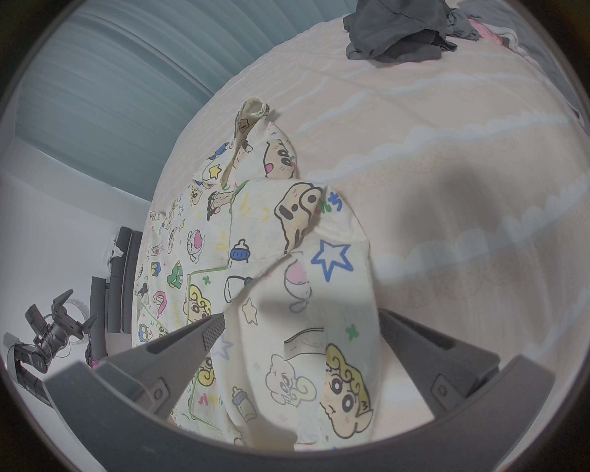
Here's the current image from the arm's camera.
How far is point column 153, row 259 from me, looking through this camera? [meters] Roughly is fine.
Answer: 0.30
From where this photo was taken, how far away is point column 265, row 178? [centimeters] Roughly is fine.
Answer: 13
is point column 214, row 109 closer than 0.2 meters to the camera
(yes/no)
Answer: No.
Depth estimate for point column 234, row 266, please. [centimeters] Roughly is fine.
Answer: 12
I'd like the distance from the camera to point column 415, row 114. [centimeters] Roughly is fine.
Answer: 9
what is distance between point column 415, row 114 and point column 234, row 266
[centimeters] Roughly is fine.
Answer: 20
